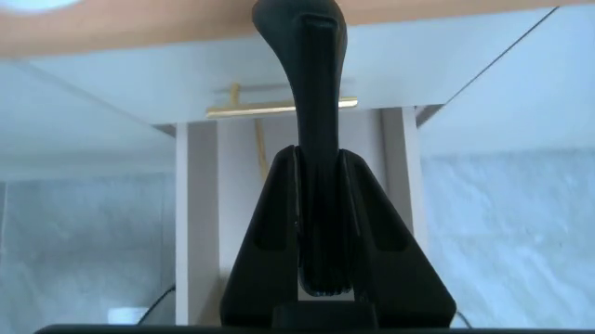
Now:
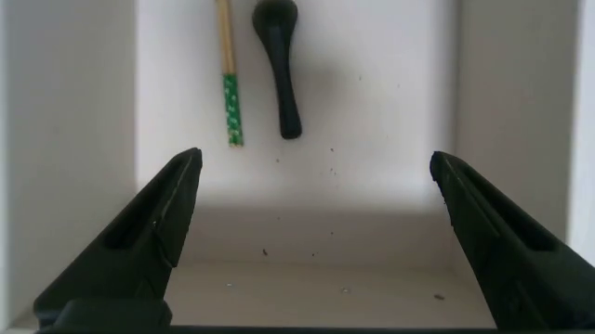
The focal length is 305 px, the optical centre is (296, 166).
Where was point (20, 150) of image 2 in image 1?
[189, 263]
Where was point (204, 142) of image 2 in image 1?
hidden
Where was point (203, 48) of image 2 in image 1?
[256, 193]
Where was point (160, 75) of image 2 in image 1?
[233, 208]
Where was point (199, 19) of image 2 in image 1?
[253, 178]
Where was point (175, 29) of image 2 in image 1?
[240, 183]
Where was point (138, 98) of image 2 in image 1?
[220, 220]
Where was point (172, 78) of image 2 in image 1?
[239, 209]
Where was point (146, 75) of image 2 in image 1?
[225, 208]
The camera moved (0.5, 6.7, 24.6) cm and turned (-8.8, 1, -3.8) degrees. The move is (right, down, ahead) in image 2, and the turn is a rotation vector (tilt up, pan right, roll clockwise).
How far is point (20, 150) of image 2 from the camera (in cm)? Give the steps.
In image 1: (189, 263)
Lens distortion: small
Corrected for the turn = (189, 263) rotated by (8.8, -1, 3.8) degrees = (182, 207)
Parallax in x = 182 − 20 = 162 px
Pixels from centre = 182 − 296 = -114 px
Depth = (focal length × move right − pixels from centre × move ahead) / parallax = (305 × 0.5 − (-114) × 24.6) / 162 = (152.5 − (-2804.4)) / 162 = 2956.9 / 162 = 18.3 cm
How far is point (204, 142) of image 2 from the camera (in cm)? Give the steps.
In image 1: hidden, so can't triangulate
Depth ≈ 26.3 cm
